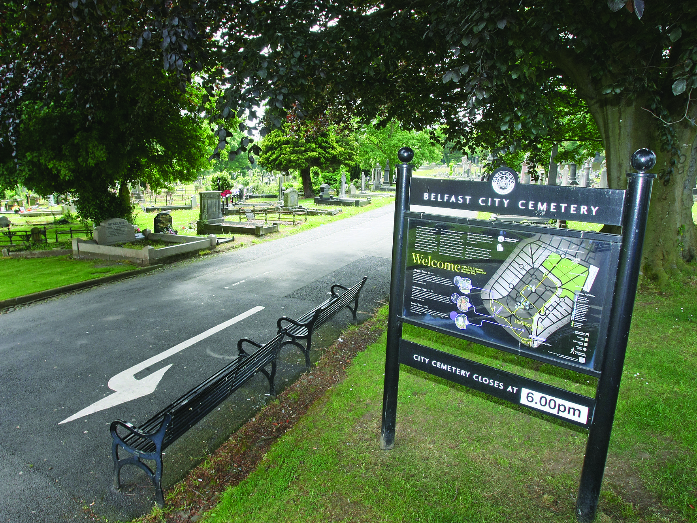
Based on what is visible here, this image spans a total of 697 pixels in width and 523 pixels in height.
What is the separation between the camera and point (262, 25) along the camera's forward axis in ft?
17.7

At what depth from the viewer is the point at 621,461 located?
3.69 meters

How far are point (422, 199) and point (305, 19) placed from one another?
3.92m

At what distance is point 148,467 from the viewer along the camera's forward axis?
3.61m

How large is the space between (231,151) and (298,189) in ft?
125

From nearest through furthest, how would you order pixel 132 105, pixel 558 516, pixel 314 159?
pixel 558 516 → pixel 132 105 → pixel 314 159

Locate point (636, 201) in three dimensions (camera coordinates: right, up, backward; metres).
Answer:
(1.75, 0.36, -2.55)

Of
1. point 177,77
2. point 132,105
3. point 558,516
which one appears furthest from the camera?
point 132,105

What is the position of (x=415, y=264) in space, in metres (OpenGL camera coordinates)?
(0.56, -0.02, -3.47)

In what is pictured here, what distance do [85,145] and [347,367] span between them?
428 inches

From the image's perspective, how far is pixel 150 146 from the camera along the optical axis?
14.9 metres

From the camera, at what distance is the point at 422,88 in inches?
362

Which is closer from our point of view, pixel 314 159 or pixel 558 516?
pixel 558 516

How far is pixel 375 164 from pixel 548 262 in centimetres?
4339

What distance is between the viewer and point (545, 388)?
119 inches

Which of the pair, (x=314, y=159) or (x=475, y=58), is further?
(x=314, y=159)

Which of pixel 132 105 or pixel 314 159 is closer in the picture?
pixel 132 105

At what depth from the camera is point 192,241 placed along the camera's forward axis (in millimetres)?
14634

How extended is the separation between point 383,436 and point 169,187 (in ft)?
63.9

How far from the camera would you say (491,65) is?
202 inches

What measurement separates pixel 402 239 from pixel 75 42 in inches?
270

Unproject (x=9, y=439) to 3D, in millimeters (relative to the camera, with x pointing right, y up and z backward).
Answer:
(-3603, -1889, -4308)

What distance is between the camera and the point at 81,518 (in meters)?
3.30
